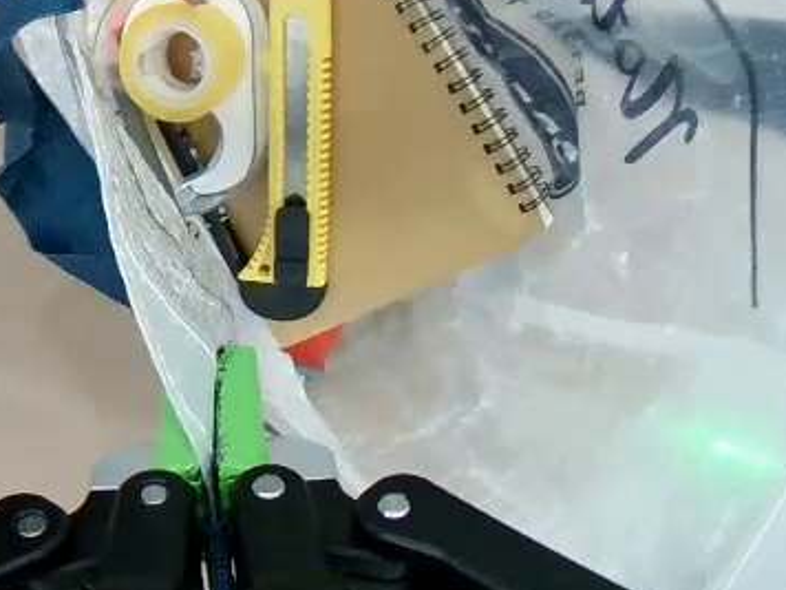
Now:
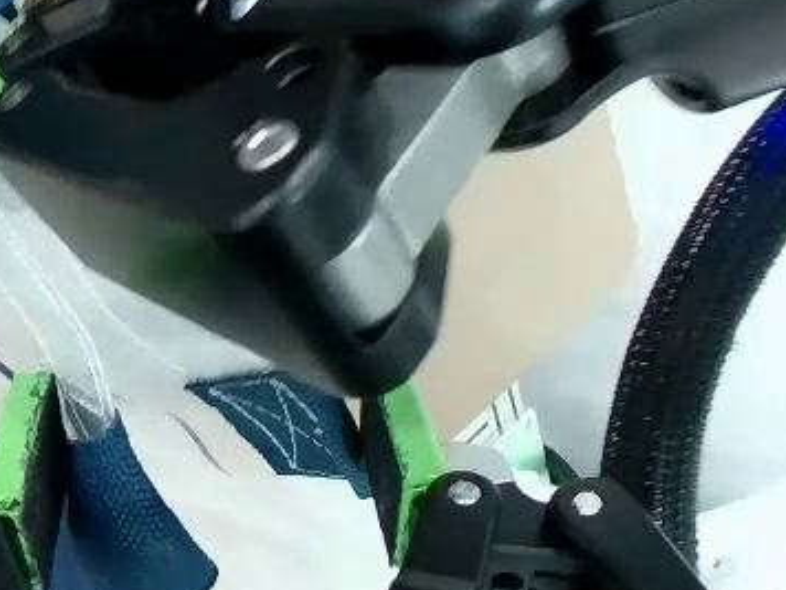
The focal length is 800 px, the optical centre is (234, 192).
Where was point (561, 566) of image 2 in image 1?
on the gripper
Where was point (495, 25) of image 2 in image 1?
moved
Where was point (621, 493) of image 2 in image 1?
on the gripper
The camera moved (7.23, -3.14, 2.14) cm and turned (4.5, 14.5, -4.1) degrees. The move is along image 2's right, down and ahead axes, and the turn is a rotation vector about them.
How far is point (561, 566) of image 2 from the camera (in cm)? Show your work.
In image 1: it moves with the camera, so can't triangulate
Estimated depth ~ 9.0 cm
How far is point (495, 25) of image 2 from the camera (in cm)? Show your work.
In image 1: it moved, so can't triangulate
Estimated depth ~ 6.8 cm
